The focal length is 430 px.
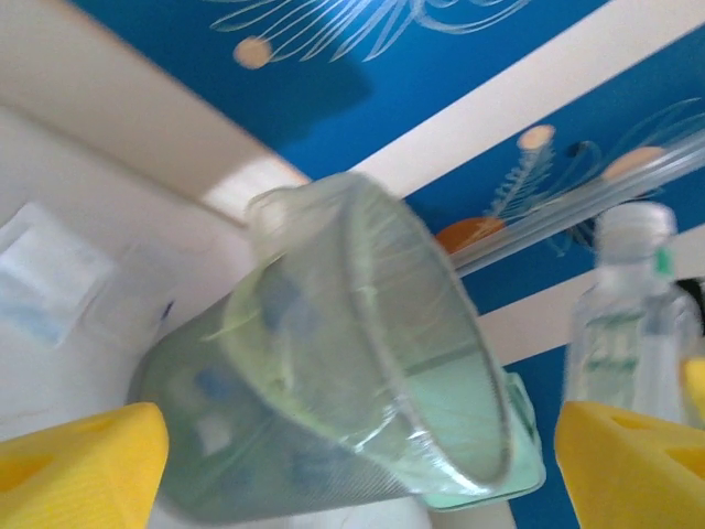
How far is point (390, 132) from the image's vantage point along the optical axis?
0.606m

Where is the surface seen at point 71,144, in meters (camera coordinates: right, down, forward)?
(-0.321, -0.135, 0.487)

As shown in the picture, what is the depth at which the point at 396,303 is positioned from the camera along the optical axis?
0.501 m

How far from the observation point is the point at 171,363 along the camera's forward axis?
0.393 meters

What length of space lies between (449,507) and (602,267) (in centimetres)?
61.8

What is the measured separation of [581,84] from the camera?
59.7 centimetres

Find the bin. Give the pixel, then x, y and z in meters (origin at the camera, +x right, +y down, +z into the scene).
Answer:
(353, 364), at (0.000, 0.060, 0.258)

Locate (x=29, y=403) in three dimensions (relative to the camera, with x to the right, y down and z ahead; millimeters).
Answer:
(-257, 111, 339)

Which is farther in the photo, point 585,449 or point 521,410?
point 521,410

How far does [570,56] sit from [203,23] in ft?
1.472

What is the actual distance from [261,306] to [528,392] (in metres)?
0.650

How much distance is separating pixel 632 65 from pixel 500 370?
18.35 inches

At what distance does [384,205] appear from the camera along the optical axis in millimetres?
414

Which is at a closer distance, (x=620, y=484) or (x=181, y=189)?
(x=620, y=484)

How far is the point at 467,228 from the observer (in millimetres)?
859

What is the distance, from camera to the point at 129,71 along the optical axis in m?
0.454

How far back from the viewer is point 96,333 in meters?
0.407

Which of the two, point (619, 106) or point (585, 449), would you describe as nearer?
point (585, 449)
